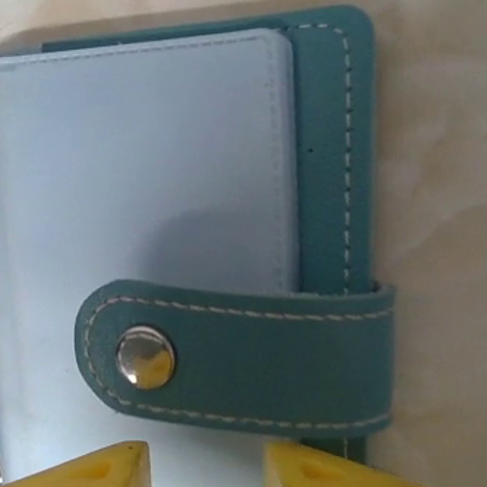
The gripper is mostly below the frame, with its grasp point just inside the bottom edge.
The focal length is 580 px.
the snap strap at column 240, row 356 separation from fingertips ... 0.02 meters
